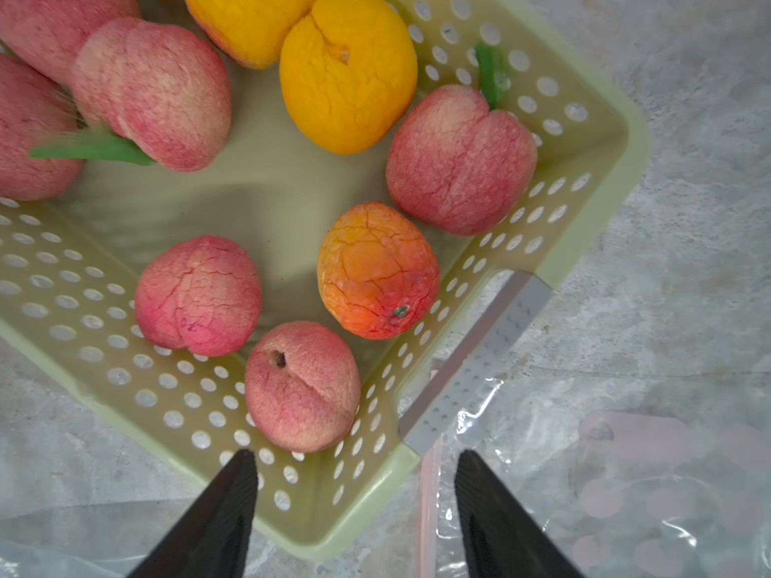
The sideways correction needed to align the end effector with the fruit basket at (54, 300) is 14.4 cm to the left.
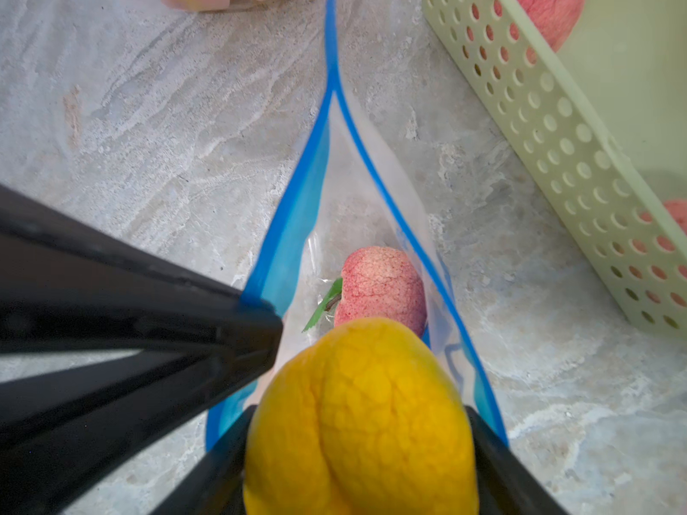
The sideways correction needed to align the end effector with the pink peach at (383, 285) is 1.1 cm to the right.
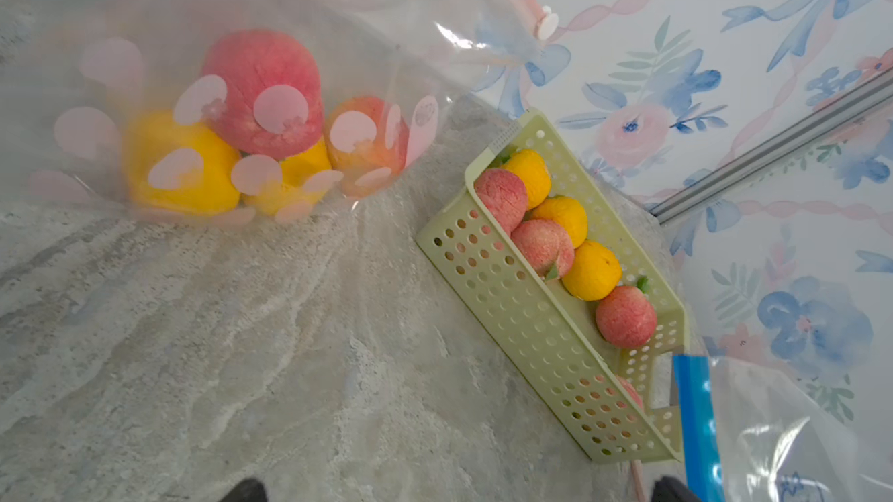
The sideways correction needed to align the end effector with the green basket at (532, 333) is 5.9 cm to the right.
